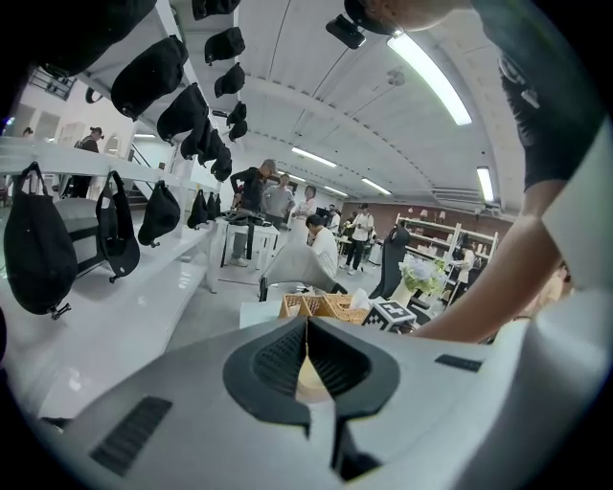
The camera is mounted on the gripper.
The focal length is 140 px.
From the lens, the spot at pixel <376, 254> is about 5.0 m away.
Measured from the camera, the spot at pixel <413, 247> is 4.0 m away.
Along the camera's viewing axis, the spot at pixel <399, 207> is 4.5 m out.
Of the spot at pixel <369, 139> and the spot at pixel <295, 275>, the one with the larger depth is the spot at pixel <369, 139>.
Of the spot at pixel <222, 291> and the spot at pixel <291, 252>, the camera is closer to the spot at pixel <291, 252>.
